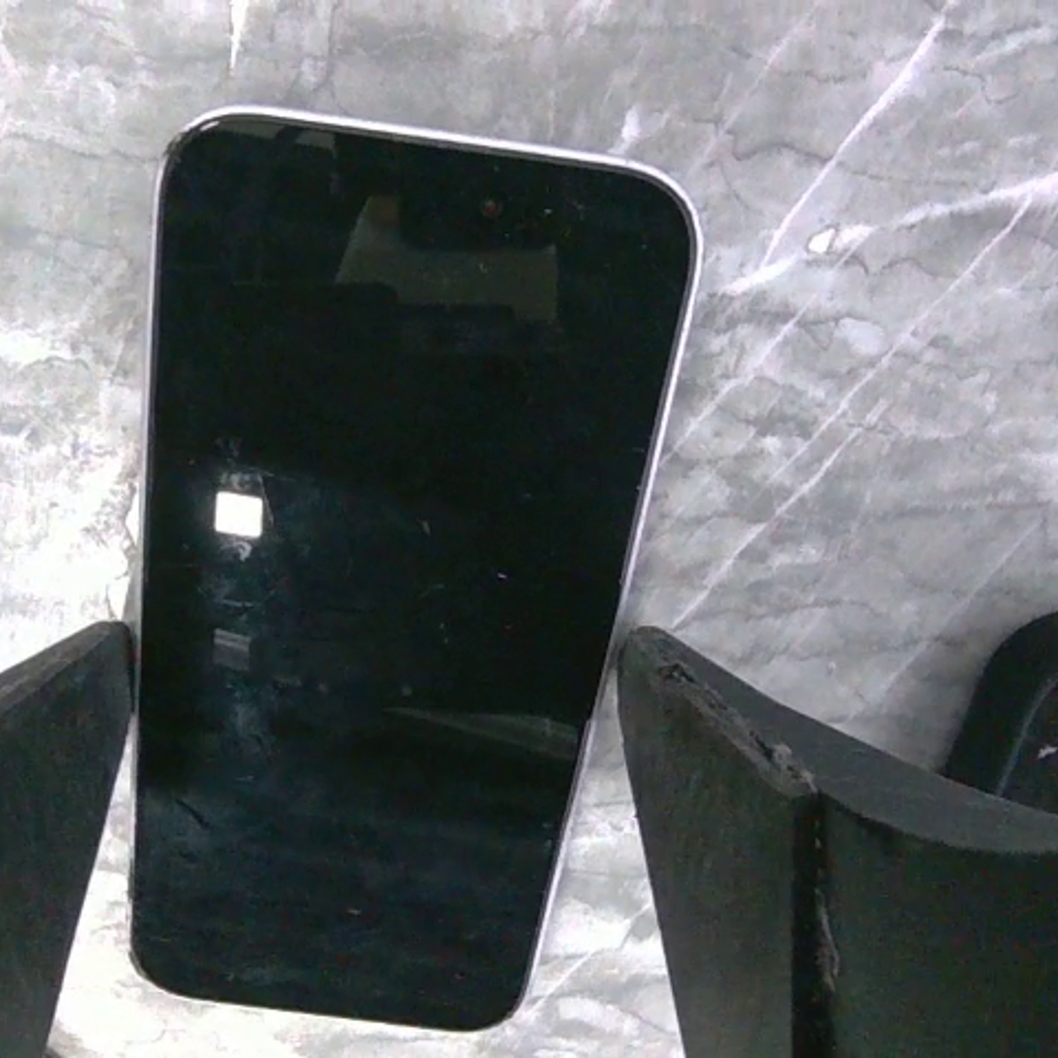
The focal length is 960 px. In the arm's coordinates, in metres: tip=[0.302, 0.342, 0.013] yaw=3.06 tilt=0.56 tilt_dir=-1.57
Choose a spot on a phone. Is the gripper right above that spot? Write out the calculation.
Phone: pixel (424, 285)
Going straight down, the gripper lands at: (375, 644)
Offset right in the picture ~ 0.007 m
Offset up in the picture ~ 0.056 m
Picture right, in the arm's axes = (cos(yaw), sin(yaw)) = (cos(3.06), sin(3.06)) = (-0.997, 0.082)
Picture up, in the arm's axes = (-sin(yaw), cos(yaw)) = (-0.082, -0.997)
Move = offset right * picture right + offset up * picture up = 0.007 * (-0.997, 0.082) + 0.056 * (-0.082, -0.997) = (-0.012, -0.055) m
Target = tip + move = (0.302, 0.342) + (-0.012, -0.055) = (0.290, 0.287) m
Distance to move = sqrt((-0.012)**2 + (-0.055)**2) = 0.056 m
Lined up (within 0.02 m)? 0.056 >= 0.02, so no
